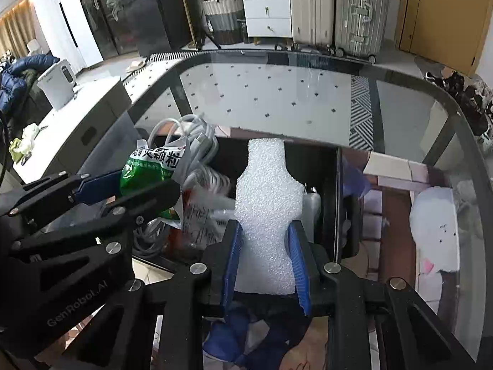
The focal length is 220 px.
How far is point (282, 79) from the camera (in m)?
0.421
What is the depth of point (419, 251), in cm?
17.5
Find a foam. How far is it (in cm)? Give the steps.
Location: (268, 196)
Edges: (235, 214), (298, 218)
Apparent size = √((298 − 235)² + (218 − 214)²) = 63 px
Physical size ≈ 3.7 cm
Distance = focal length × physical size ÷ apparent size = 220 × 3.7 ÷ 63 = 12.9 cm
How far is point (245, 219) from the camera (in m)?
0.123
